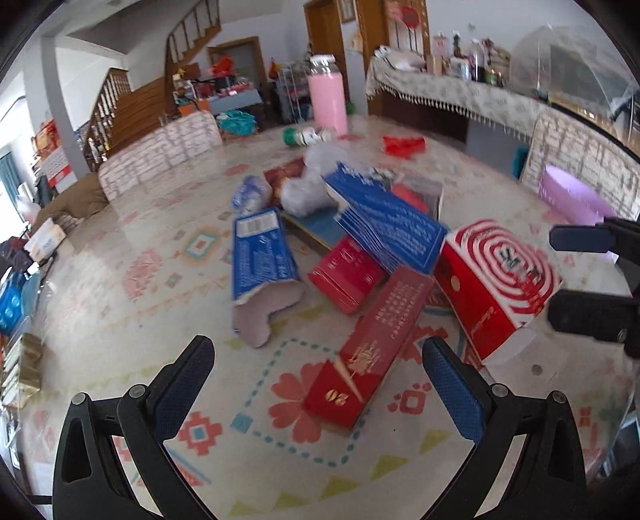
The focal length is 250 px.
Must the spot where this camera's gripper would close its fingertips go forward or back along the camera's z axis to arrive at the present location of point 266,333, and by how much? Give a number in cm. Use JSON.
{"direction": "forward", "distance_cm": 4.2}

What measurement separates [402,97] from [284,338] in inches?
63.87

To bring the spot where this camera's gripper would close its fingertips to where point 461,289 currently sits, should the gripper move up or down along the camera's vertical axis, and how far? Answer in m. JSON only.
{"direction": "up", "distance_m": 0.020}

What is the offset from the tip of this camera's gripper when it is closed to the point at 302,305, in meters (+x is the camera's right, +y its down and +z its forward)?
(-0.013, -0.004, 0.061)

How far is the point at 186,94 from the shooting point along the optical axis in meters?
1.961

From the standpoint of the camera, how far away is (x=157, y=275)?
0.244 m

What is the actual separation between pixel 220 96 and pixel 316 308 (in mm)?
3015

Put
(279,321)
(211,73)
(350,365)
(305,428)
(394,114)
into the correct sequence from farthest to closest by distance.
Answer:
1. (211,73)
2. (394,114)
3. (279,321)
4. (305,428)
5. (350,365)

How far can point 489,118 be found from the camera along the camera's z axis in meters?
0.766

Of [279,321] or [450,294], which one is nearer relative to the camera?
[450,294]

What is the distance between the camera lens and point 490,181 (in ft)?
0.966

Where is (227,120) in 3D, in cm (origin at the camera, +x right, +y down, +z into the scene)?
(-92.0, -146.1, 203.1)

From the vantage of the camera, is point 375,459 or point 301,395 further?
point 301,395

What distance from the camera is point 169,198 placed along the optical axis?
39.9 centimetres

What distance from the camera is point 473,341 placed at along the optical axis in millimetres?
132

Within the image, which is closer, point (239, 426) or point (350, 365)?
point (350, 365)

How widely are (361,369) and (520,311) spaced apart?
0.090 m

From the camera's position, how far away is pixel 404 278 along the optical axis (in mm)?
124

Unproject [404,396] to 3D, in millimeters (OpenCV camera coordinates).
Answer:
(53, 81, 131)

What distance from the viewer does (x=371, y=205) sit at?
16.5 cm

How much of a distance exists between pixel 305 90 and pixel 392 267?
4.106 meters

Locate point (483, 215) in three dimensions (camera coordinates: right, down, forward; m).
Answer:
(0.194, -0.059, 0.239)

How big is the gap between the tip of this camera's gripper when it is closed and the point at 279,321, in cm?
6.1

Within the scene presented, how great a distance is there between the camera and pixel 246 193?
247mm

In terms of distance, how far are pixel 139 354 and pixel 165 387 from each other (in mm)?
161

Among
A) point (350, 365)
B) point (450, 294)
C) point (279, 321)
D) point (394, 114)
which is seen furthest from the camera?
point (394, 114)

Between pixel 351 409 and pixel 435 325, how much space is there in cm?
10.6
